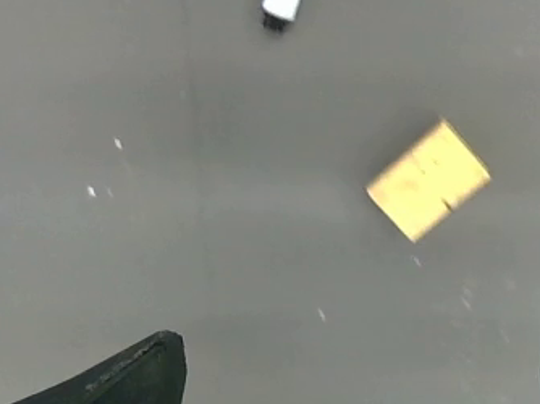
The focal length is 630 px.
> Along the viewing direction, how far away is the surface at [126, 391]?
11.6 cm
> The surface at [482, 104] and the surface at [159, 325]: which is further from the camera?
The surface at [159, 325]
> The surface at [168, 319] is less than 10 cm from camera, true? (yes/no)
No
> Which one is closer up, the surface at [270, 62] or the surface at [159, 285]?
The surface at [270, 62]
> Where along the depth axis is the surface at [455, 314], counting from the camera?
21.2 cm
